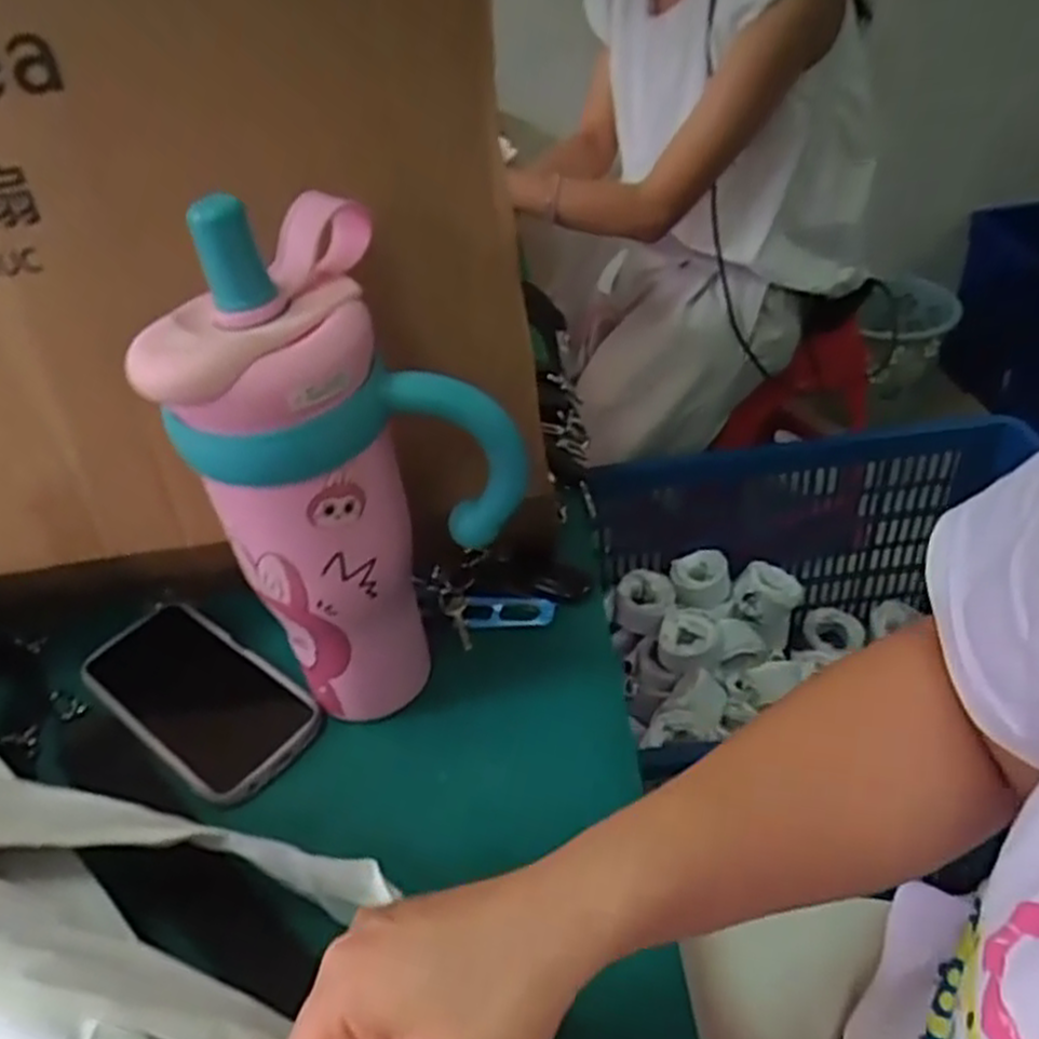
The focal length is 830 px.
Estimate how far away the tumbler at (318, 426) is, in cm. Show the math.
Edge pixels: (188, 226), (425, 632)
Actual size ~ 25.1 cm
Apparent size = sqrt((425 - 188)**2 + (632 - 226)**2) = 470 px
Distance from the camera = focal length * actual size / apparent size = 830 * 25.1 / 470 = 44.3 cm
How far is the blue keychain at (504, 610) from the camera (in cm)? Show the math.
Edge pixels: (463, 612), (555, 612)
Actual size ~ 6.2 cm
Apparent size = 555 - 463 = 92 px
Distance from the camera = focal length * actual size / apparent size = 830 * 6.2 / 92 = 55.9 cm
